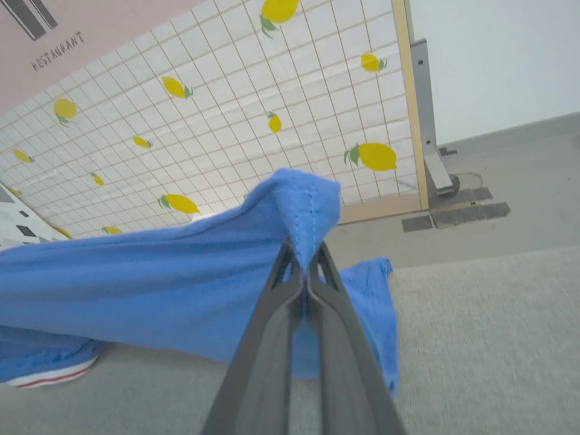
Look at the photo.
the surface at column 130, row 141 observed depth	78.0 cm
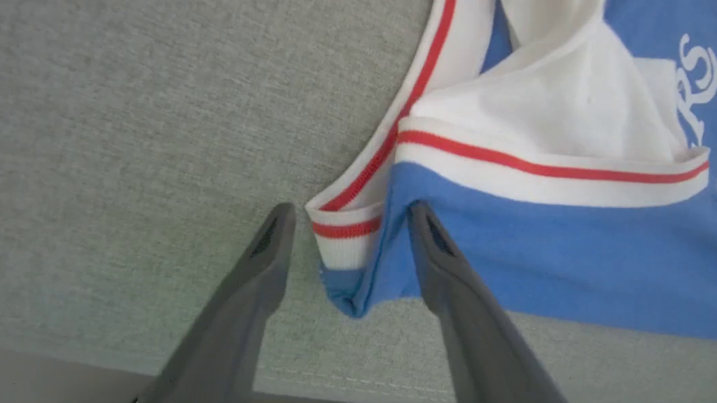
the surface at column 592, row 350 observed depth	17.7 cm
